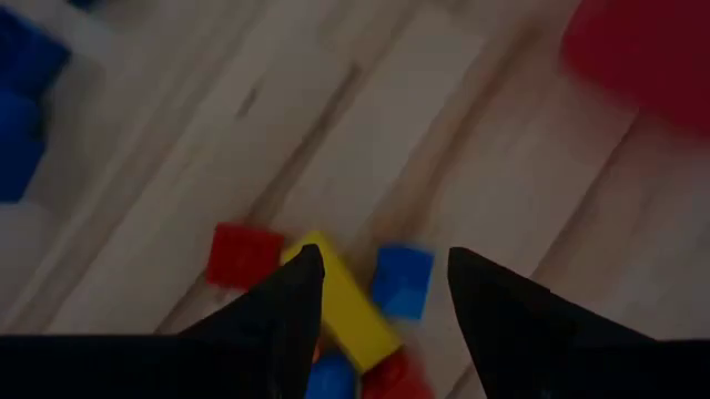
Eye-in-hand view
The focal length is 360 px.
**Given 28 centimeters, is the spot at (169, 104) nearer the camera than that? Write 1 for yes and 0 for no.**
1

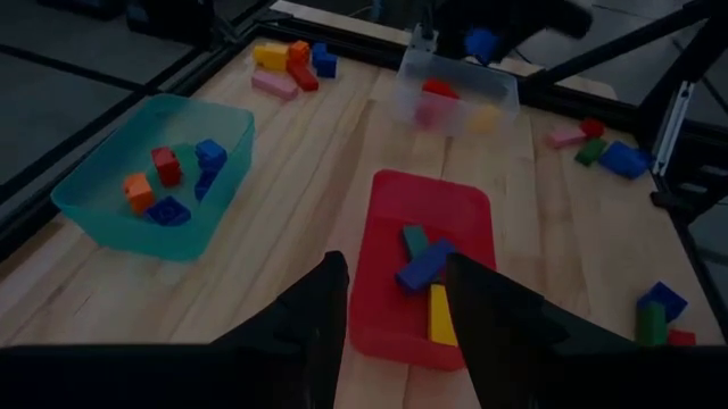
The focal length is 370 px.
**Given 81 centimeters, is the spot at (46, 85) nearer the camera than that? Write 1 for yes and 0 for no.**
0

